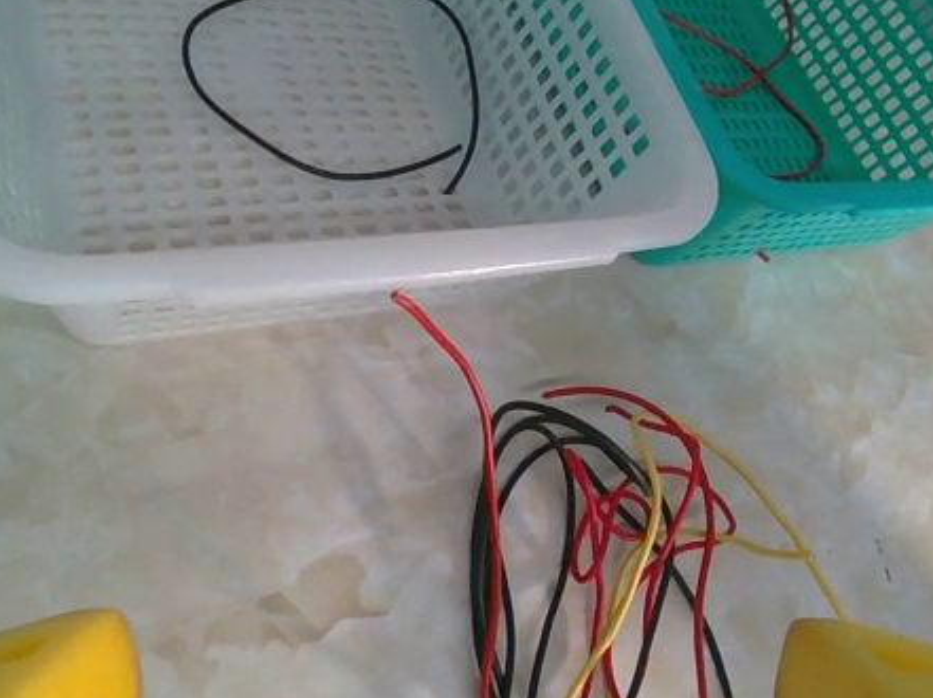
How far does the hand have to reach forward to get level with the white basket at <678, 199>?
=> 228 millimetres
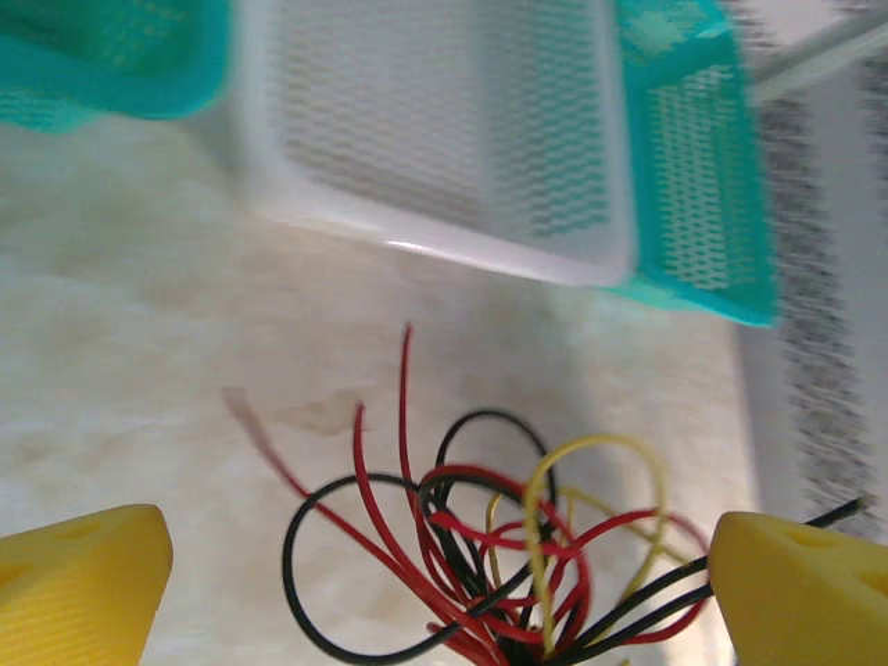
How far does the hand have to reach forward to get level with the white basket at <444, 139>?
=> 359 millimetres
